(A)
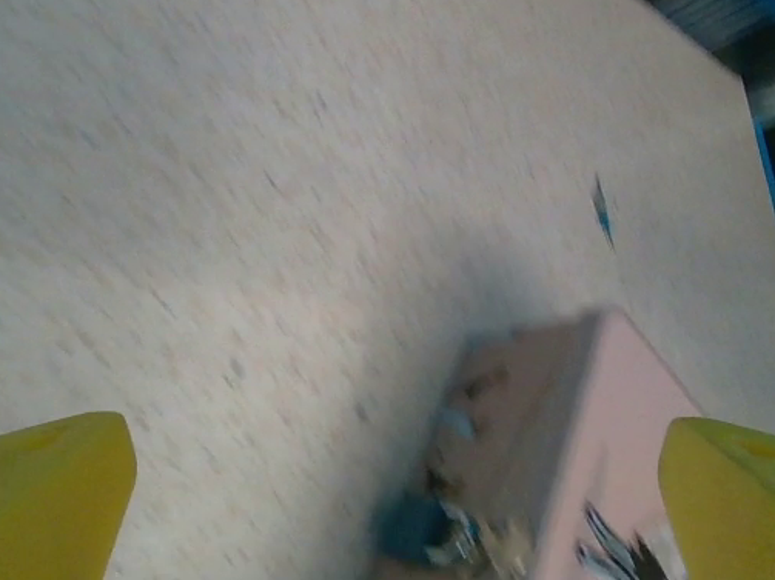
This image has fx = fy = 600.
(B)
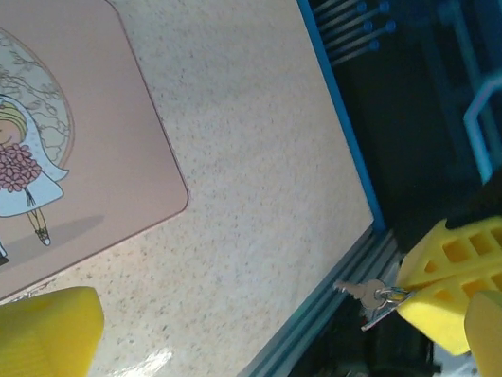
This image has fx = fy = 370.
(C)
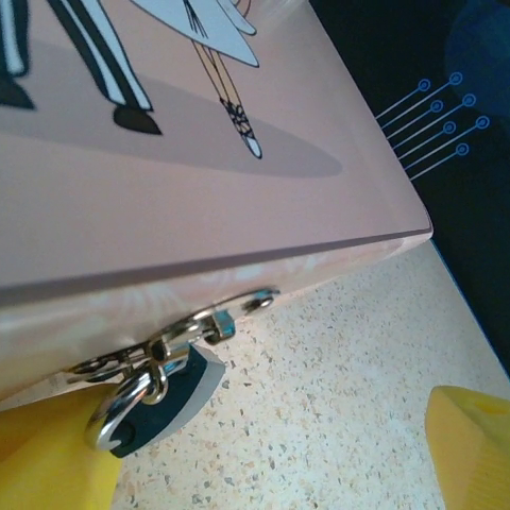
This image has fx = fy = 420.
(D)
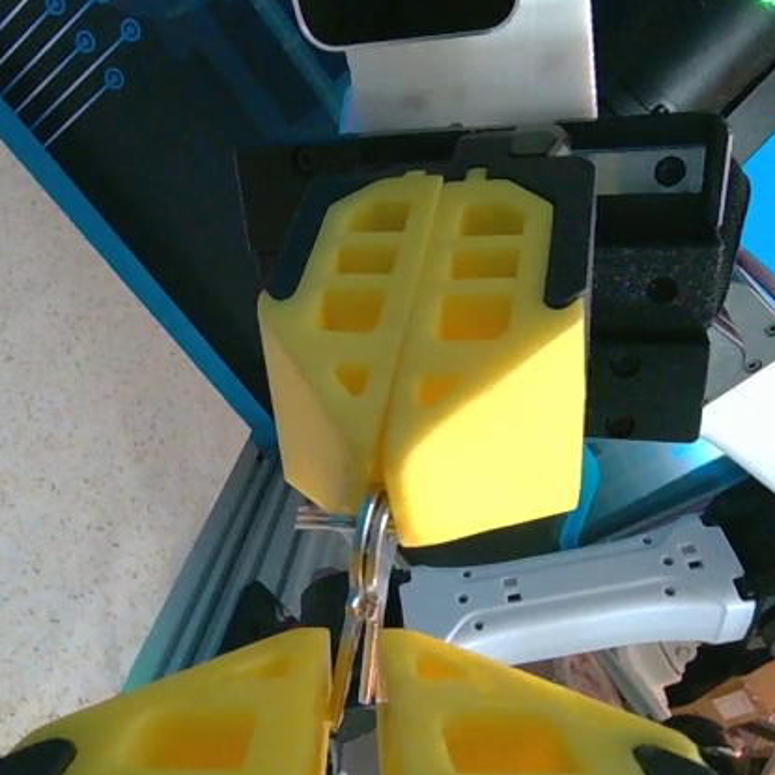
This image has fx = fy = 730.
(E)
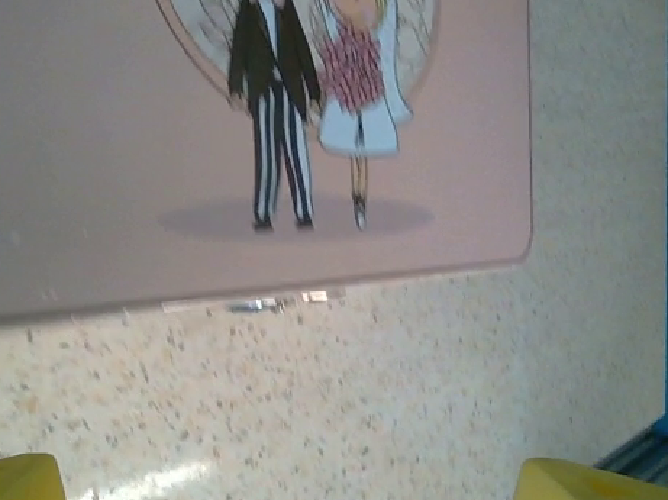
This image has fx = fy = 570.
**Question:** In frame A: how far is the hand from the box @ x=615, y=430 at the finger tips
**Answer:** About 0.19 metres.

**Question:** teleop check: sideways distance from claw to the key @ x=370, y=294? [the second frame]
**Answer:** Right 0.04 metres.

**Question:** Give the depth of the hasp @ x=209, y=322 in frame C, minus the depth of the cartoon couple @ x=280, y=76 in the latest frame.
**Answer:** -0.07 metres.

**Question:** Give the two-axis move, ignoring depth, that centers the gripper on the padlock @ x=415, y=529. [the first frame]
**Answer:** Right 0.01 metres and down 0.15 metres.

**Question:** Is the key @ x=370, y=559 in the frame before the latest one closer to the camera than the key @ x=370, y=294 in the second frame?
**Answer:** Yes.

